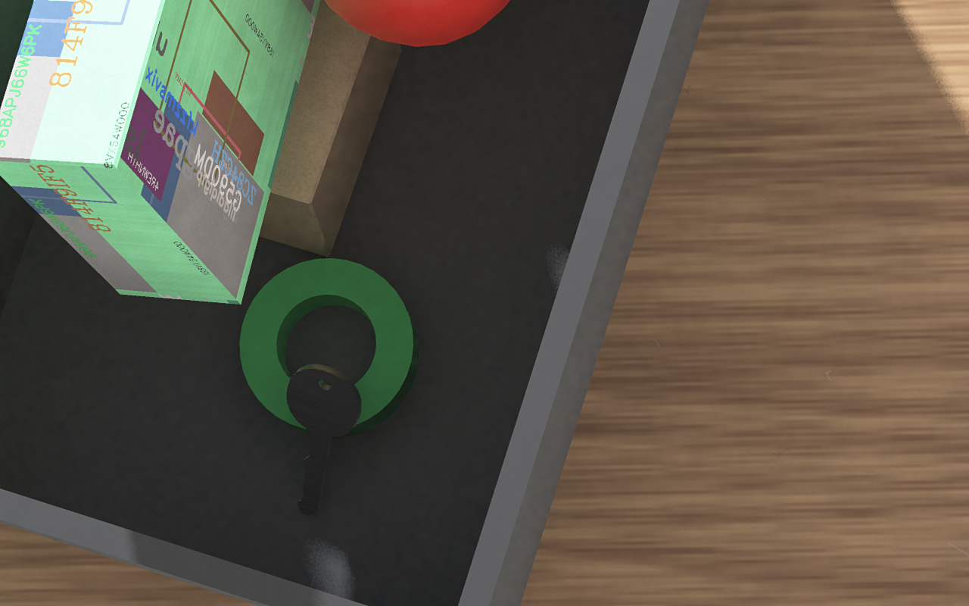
Prompt: How far from the camera would you say point 288,565 is, in meters? Roughly is fine.
Response: 0.79 metres

Prompt: If I'm looking through this camera, how far away is point 310,342, in meters? Roughly is fine.
Response: 0.80 metres

Prompt: What's the camera's distance to point 343,7, in meters? Roughly is fine.
Response: 0.70 metres

Prompt: Find the depth of point 551,217. [meters] Roughly is fine.
Response: 0.80 metres

Prompt: Camera-to-point 676,599 range, in meters? Roughly is fine.
Response: 0.78 metres

Prompt: Quick one: depth of point 200,511, in meters? Roughly is fine.
Response: 0.79 metres

Prompt: what is distance of point 929,561 to the camera
[meters] Roughly is fine.
Response: 0.78 metres

Prompt: How much distance lies between point 343,7 and point 200,511, point to point, in meters? Roughly is fine.
Response: 0.18 metres

